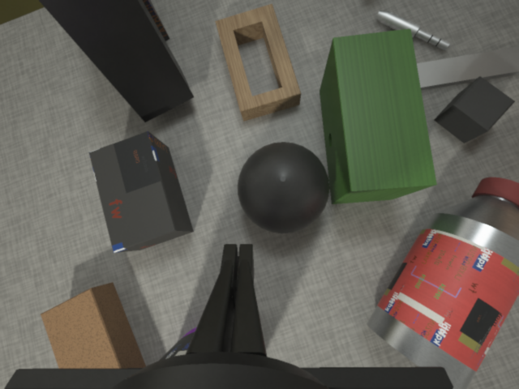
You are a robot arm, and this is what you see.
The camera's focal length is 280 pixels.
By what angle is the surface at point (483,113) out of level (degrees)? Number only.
0
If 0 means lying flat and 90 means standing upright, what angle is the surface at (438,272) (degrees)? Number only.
44
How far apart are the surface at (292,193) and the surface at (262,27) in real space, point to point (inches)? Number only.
7
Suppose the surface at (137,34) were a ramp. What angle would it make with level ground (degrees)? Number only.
69
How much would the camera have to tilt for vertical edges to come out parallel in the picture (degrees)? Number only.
80
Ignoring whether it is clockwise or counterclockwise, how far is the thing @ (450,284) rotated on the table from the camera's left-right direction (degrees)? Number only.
57
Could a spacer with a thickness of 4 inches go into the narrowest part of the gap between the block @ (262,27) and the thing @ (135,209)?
Nope
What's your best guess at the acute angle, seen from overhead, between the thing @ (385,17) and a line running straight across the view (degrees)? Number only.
32
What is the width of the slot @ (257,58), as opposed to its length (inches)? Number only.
1
